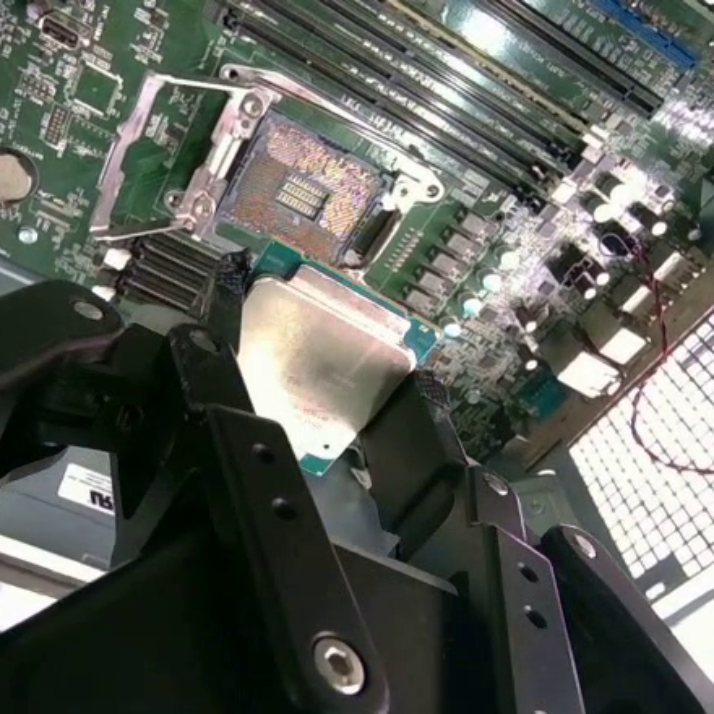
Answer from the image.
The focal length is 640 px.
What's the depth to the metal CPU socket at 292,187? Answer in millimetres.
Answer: 268
